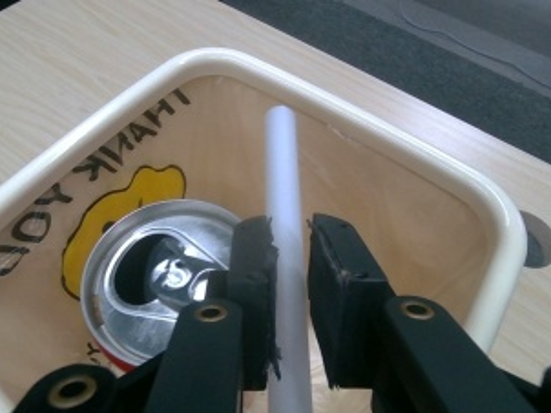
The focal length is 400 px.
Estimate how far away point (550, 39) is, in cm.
140.5
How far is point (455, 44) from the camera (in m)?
1.38
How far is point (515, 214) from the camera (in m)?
0.13
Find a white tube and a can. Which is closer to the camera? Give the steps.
White tube: at (289, 397), depth ≈ 7.9 cm
Can: at (157, 253), depth ≈ 10.0 cm
Compare the depths: 7.9 < 10.0
Closer to the camera: white tube
